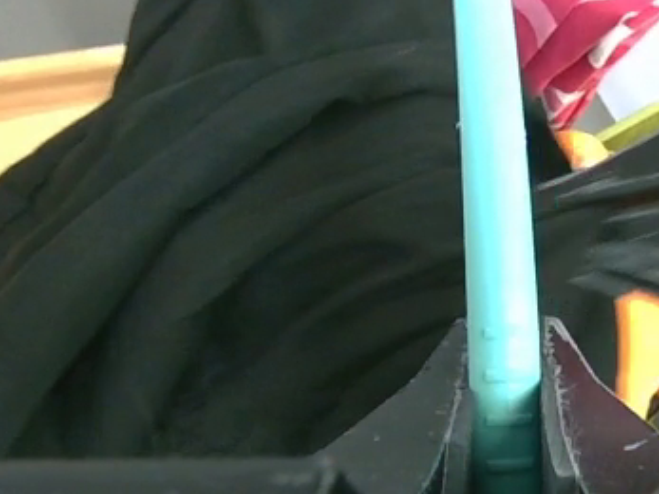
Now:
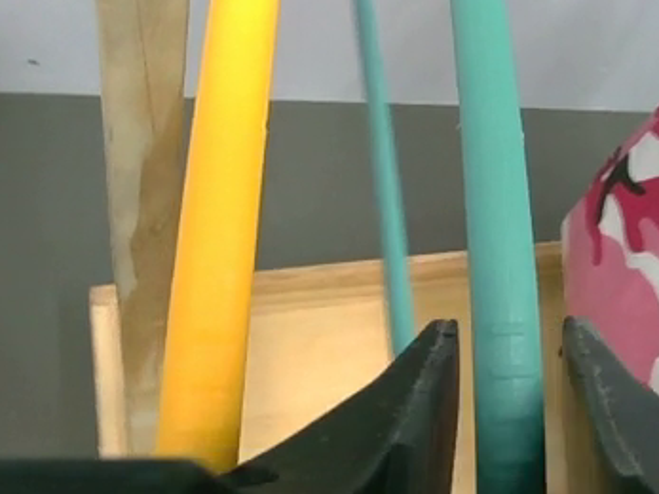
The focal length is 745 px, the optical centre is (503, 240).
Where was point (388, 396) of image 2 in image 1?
on the gripper
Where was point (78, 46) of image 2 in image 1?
out of view
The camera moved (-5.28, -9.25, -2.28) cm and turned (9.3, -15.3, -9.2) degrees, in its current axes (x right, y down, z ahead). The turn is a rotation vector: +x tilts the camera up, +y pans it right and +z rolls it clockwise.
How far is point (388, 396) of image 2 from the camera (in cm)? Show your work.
In image 1: it moves with the camera, so can't triangulate
Depth ≈ 10.1 cm
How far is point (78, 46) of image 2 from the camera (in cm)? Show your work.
In image 1: out of view, so can't triangulate
Depth ≈ 59.3 cm
